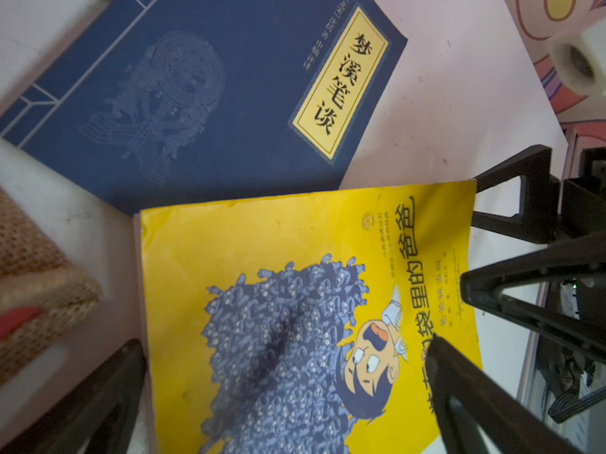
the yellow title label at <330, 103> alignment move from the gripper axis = right 28 mm, up 58 mm
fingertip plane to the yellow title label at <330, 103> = 106 mm
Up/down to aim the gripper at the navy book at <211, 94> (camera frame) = up
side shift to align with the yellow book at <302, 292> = right 8 mm
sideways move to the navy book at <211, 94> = left 32 mm
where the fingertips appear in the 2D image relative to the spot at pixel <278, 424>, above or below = above
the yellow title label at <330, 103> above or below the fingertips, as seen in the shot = above
